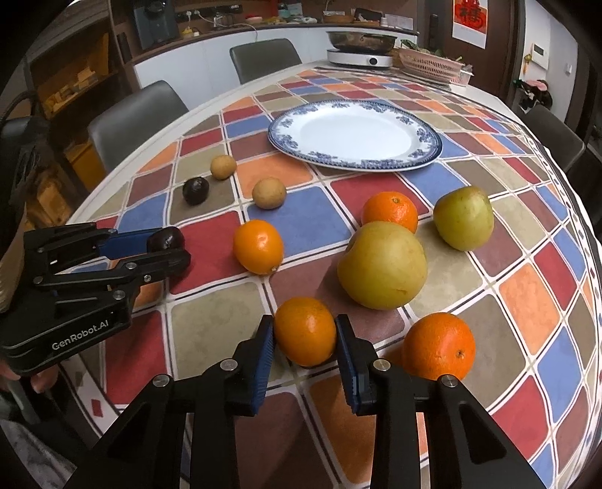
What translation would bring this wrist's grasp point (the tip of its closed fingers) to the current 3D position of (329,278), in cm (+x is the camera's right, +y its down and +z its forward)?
(1.5, -2.4, 1.8)

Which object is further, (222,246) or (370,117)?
(370,117)

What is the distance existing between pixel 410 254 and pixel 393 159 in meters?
0.149

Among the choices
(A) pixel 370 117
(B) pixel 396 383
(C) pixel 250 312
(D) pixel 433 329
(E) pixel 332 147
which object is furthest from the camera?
(A) pixel 370 117

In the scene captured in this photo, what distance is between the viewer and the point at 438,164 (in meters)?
0.215

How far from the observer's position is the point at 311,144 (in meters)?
0.238

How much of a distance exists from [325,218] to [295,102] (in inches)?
12.10

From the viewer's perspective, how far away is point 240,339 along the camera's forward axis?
129 millimetres

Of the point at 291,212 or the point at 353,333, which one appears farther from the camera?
the point at 291,212

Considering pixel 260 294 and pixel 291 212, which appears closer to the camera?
pixel 260 294

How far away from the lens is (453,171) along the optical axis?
209 mm

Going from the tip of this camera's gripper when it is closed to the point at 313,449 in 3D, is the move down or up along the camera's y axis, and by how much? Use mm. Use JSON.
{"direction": "down", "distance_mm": 62}

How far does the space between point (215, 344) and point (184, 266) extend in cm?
5.7

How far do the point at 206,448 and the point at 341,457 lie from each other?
0.084 metres

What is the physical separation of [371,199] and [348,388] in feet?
0.386

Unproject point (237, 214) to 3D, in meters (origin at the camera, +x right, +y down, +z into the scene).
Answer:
(-0.056, -0.038, 0.188)

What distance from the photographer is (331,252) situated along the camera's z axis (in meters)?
0.158

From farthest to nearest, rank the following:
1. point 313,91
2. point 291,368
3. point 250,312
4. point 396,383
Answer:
point 313,91, point 250,312, point 291,368, point 396,383

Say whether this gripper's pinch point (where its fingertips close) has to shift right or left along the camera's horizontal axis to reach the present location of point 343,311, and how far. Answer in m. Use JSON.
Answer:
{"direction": "right", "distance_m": 0.022}

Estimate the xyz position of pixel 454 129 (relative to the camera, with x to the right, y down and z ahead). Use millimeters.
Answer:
(248, -215, 279)

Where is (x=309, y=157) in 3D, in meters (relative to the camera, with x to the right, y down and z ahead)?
(0.005, -0.097, 0.207)

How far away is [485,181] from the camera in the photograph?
0.200m

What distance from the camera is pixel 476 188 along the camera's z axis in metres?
0.127

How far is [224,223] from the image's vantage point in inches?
7.20

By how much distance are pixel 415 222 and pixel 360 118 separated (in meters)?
0.226

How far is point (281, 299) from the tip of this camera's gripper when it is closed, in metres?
0.022

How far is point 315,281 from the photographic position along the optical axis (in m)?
0.147
